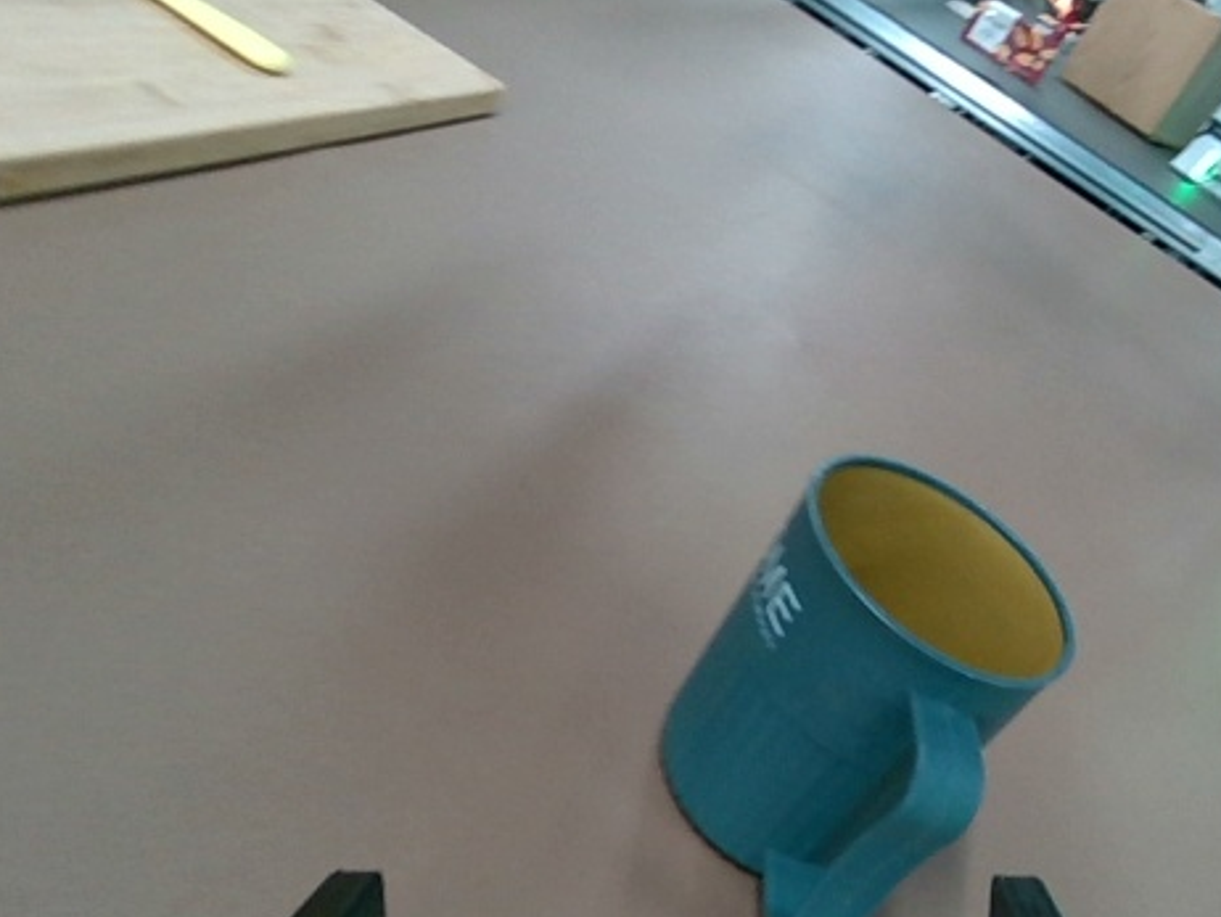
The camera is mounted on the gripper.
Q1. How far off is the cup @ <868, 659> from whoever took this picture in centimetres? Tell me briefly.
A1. Maybe 23.5 cm.

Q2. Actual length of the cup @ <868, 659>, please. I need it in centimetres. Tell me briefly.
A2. Around 11.9 cm, longest side.

